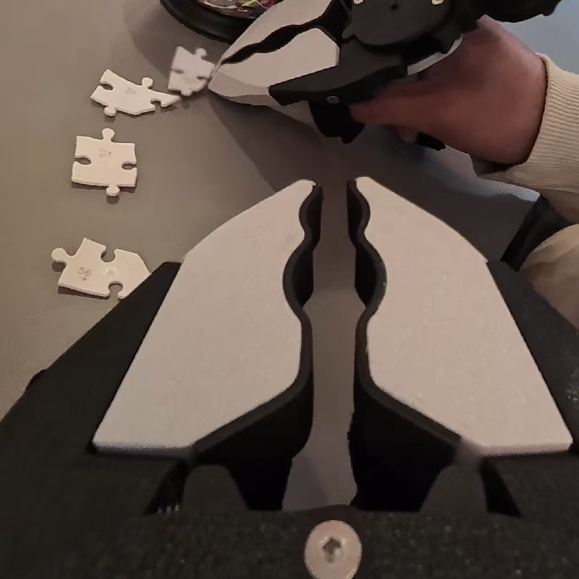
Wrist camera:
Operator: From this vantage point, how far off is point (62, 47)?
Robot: 10.2 inches
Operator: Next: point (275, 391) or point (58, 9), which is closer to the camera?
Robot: point (275, 391)
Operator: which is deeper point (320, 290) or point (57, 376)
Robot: point (320, 290)
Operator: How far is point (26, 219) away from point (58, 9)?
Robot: 5.7 inches
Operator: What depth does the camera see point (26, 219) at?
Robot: 8.4 inches
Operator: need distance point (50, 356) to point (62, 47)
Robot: 6.8 inches
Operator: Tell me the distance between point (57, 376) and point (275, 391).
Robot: 1.3 inches
